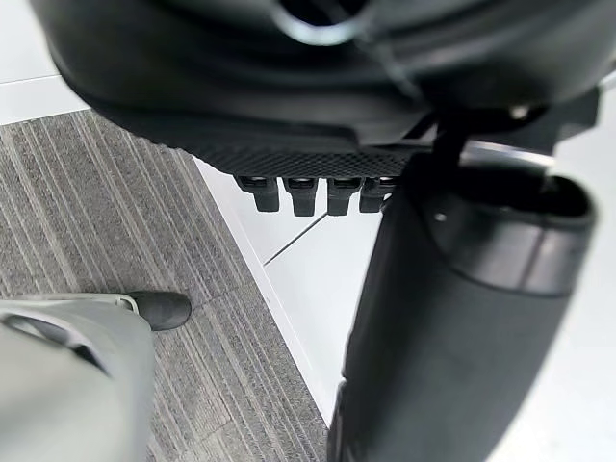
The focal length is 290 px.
Of the spot at pixel (x=406, y=97) and the spot at pixel (x=240, y=409), which lies nearer to the camera?
A: the spot at pixel (x=406, y=97)
B: the spot at pixel (x=240, y=409)
A
Is the spot at pixel (x=212, y=73) further away from the camera than the spot at pixel (x=11, y=282)?
A: No
B: Yes
A
In terms of distance from the camera, does the spot at pixel (x=20, y=362) exceed the spot at pixel (x=143, y=152)?
A: No
B: Yes
A
how far the spot at pixel (x=143, y=152) from the spot at pixel (x=11, y=282)
A: 7 inches
B: 33 inches
C: 12 inches
D: 20 inches
C
So how far away from us is the spot at pixel (x=159, y=369) in this picture?
A: 20 inches
B: 11 inches
C: 39 inches
D: 6 inches
A
